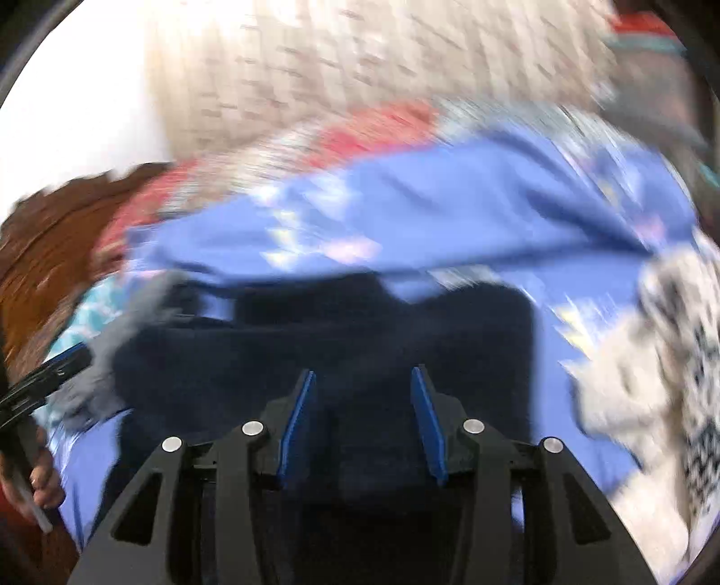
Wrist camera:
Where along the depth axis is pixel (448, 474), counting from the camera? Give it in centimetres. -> About 6.3 cm.
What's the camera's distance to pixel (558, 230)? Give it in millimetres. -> About 330 mm.
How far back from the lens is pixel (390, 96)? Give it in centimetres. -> About 86.6 cm.
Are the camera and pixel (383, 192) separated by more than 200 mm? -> Yes.
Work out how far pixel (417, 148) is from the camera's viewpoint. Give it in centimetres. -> About 42.4 cm.
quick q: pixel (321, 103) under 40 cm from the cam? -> No.
